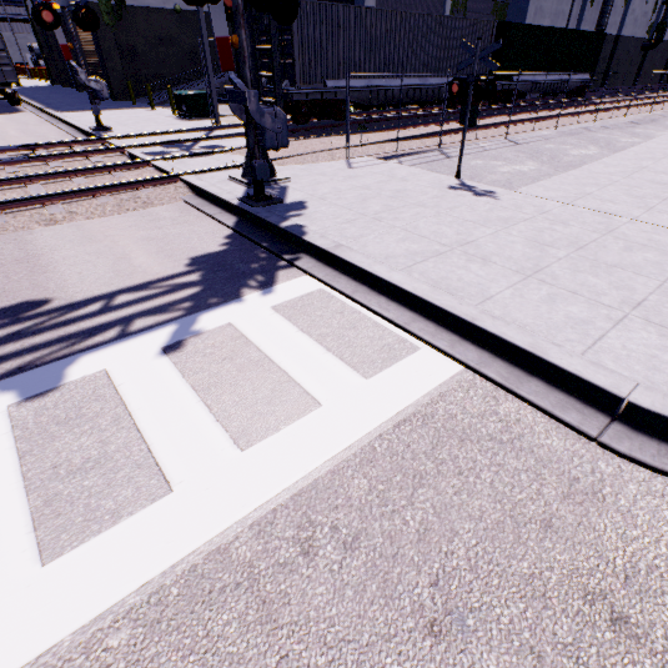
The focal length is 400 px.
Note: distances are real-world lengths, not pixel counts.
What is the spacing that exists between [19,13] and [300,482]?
282 feet

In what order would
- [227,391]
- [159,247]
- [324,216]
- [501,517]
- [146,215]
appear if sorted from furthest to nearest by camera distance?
[146,215], [324,216], [159,247], [227,391], [501,517]

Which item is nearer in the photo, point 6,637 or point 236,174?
point 6,637

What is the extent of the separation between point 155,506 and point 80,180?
10.00 meters

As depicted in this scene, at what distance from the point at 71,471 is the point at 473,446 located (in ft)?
10.6

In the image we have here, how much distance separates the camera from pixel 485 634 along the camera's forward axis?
2233 millimetres

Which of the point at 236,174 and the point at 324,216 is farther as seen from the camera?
the point at 236,174

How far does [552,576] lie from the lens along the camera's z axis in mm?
2473

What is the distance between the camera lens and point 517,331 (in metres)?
4.21

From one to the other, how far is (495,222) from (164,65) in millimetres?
29430

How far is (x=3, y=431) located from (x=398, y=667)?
11.9 ft

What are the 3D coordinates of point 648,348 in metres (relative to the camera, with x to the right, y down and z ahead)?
(3.23, 0.15, 3.96)

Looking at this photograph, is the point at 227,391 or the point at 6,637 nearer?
the point at 6,637

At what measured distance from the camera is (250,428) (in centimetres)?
354

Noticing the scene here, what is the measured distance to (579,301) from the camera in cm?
477

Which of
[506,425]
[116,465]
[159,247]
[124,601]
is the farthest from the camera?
[159,247]

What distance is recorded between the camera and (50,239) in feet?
23.9

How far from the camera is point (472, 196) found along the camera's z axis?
8.49m

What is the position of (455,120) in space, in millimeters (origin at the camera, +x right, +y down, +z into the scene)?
(5623, -9863, 18207)

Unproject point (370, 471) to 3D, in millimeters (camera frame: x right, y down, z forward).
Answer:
(292, 1085, 3148)

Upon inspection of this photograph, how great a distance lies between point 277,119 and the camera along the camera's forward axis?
288 inches

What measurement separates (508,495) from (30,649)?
10.1 ft

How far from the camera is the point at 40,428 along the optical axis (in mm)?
3589
